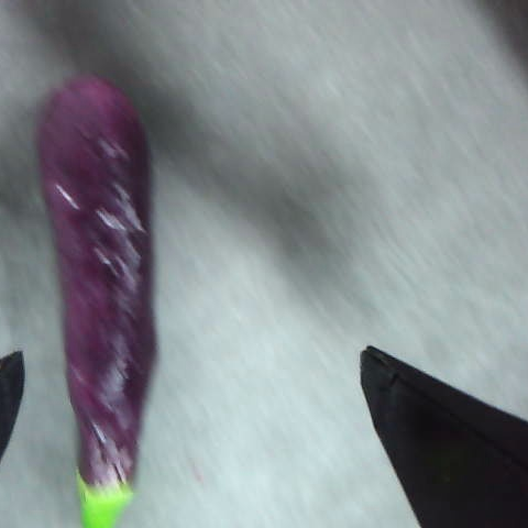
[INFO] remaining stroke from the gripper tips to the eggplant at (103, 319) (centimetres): 4.5
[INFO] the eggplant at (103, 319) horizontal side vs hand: left
